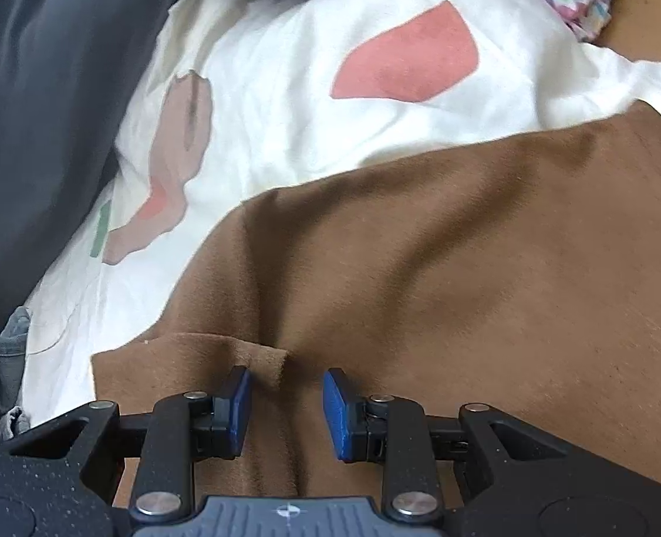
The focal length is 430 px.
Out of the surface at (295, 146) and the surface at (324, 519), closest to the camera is the surface at (324, 519).
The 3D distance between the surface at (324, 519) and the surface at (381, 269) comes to 12.3 cm.
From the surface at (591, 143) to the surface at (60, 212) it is 39.9 cm.
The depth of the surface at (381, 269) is 17.1 cm.
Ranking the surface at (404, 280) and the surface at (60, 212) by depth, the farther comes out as the surface at (60, 212).
